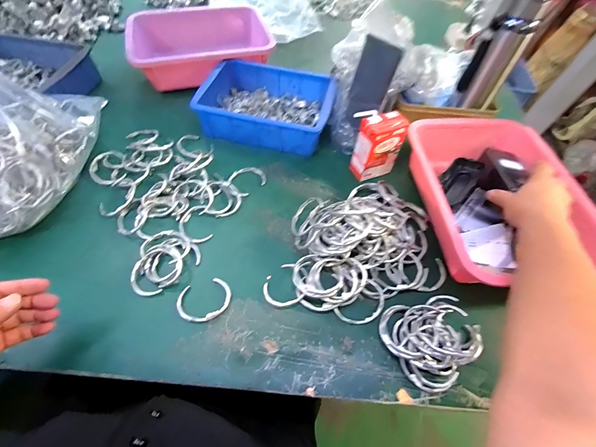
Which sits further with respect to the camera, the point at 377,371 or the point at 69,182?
the point at 69,182

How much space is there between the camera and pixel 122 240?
41.3cm

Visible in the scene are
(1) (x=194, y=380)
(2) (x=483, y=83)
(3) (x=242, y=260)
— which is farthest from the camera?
(2) (x=483, y=83)

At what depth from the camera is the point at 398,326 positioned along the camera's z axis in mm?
366

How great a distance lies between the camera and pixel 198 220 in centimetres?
44.8

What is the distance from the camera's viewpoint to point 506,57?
0.492 metres

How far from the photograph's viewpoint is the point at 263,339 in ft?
1.170

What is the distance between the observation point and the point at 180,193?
0.464 m

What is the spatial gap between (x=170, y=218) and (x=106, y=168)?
163 millimetres

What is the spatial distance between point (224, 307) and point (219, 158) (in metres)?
0.281

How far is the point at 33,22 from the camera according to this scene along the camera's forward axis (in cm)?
66.4

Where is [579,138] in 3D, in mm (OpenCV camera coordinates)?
(1511, -456, 1505)

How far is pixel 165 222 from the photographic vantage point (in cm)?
43.9

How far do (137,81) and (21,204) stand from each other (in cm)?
37.5

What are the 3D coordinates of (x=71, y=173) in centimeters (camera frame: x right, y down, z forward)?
(-37.6, -8.2, 46.5)

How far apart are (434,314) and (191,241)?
352mm

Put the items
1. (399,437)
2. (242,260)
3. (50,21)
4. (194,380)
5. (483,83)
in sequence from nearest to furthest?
(194,380), (242,260), (483,83), (50,21), (399,437)

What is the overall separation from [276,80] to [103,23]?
1.813ft

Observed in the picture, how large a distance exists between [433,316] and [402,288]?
0.050m

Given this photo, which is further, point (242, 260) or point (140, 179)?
point (140, 179)

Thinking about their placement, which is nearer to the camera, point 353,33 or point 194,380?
point 194,380

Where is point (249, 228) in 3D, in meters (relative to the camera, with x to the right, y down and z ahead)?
(-0.078, 0.008, 0.450)

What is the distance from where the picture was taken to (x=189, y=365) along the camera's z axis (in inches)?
13.26
